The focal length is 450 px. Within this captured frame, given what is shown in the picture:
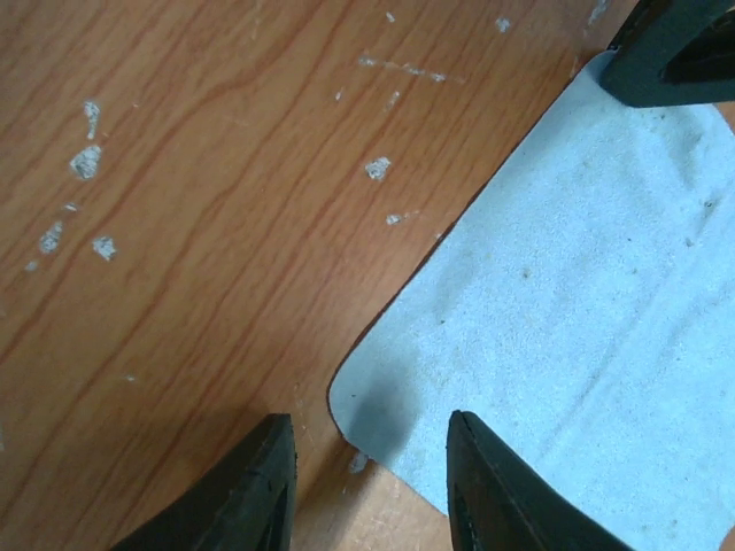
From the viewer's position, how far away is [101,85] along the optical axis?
0.086 metres

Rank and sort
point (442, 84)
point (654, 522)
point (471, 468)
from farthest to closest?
1. point (654, 522)
2. point (442, 84)
3. point (471, 468)

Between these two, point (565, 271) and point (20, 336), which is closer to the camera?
point (20, 336)

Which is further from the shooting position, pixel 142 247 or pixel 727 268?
pixel 727 268

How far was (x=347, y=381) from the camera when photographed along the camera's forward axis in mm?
102

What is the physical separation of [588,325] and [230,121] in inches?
4.15

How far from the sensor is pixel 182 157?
0.299 feet

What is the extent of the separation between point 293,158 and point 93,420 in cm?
6.6

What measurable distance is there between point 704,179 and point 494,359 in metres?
0.091

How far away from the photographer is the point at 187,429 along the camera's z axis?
0.301 feet

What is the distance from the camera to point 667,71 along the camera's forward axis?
11.2 cm

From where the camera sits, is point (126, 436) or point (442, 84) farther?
point (442, 84)

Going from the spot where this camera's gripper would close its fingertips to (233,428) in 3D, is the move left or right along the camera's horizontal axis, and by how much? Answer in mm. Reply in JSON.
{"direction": "left", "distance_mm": 29}

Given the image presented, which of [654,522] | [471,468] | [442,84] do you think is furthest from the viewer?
[654,522]

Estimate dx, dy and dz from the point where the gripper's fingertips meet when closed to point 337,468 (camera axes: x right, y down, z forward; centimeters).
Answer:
(-0.7, 0.9, 0.7)

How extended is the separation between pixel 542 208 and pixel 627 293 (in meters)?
0.038

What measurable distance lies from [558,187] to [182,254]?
0.096 m

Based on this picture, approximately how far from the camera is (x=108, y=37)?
0.087m

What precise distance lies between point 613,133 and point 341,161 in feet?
0.265

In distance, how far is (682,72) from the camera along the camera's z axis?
110 millimetres

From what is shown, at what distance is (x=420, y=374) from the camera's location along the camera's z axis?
0.108 meters

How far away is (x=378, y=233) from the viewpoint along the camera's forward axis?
4.11 inches

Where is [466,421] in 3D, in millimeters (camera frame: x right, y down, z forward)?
(20, 28, 87)

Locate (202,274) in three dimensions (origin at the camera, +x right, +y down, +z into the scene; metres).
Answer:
(-0.033, 0.000, 0.093)

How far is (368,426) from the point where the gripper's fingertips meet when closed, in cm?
0.9

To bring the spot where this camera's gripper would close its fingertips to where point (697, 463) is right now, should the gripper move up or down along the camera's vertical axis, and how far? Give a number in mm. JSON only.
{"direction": "down", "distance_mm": 23}

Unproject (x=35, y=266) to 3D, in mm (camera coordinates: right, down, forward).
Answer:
(-62, -2, 83)
